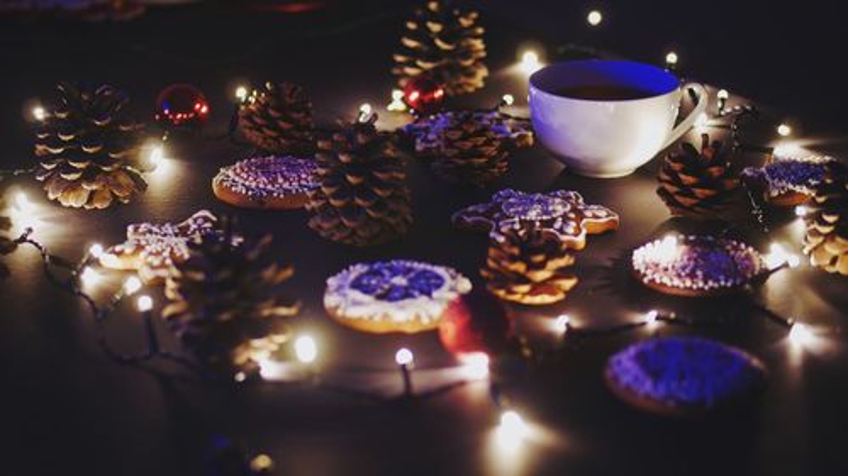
depth of the red bauble near 475,326
Round it.
78 cm.
Please tell me the depth of the spot at 767,53 as seen from the camera. Round it.
115 cm.
Is it the decorated cookie near 682,375 or the gingerbread cookie near 540,215 that's closer to the camera?
The decorated cookie.
In terms of distance from the camera, by what margin does the white ceramic teacup near 608,116 exceed the pine cone near 229,300? Round it.
16 cm.
How far does the spot at 324,227 lie from the point of view of this shot? Round it.
91 cm.
The spot at 589,385 closer than 50 cm to the lens? Answer yes or no.
No.
Tell me how far it is between the spot at 697,217 and the gingerbread cookie near 540,215. Round it.
10 cm.
